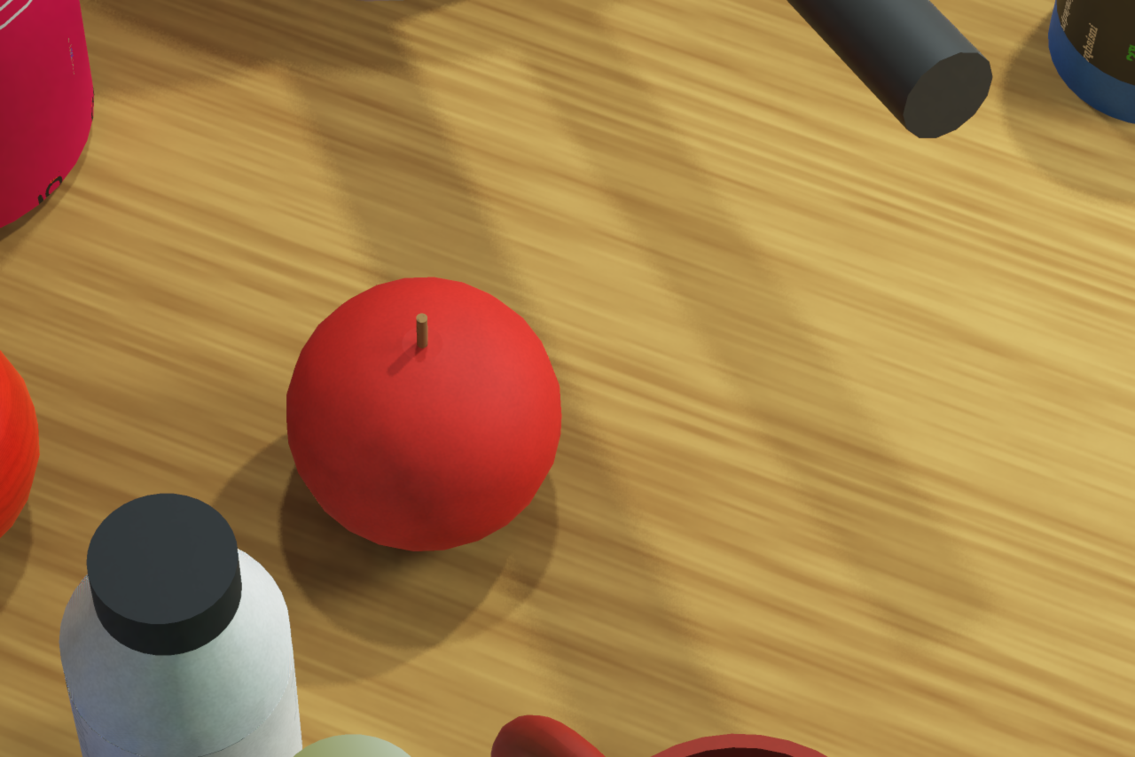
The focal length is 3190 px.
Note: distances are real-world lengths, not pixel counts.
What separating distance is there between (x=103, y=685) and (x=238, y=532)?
4.49 inches

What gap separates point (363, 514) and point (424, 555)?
3.6 cm

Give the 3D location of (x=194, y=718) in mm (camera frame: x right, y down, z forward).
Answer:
(-75, 69, 644)

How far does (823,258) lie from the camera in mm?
802

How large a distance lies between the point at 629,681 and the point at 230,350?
0.13 metres

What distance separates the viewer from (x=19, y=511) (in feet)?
2.40

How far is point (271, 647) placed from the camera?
65.2cm

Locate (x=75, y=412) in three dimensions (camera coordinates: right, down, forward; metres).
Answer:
(-0.119, 0.008, 0.771)

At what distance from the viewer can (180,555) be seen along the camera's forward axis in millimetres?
633

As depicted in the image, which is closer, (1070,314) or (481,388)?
(481,388)

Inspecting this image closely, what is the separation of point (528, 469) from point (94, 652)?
0.401 ft

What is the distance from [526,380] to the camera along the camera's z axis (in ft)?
2.36

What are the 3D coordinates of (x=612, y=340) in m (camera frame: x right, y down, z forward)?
(0.011, -0.009, 0.787)

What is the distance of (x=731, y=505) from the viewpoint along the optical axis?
2.498 ft

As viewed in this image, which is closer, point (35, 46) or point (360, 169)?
point (35, 46)

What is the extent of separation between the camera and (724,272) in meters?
0.80

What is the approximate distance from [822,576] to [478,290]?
0.11 m

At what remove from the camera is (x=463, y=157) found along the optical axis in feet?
2.68

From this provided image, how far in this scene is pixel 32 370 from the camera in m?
0.78

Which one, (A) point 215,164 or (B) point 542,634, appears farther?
(A) point 215,164

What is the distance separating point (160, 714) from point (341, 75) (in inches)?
9.42
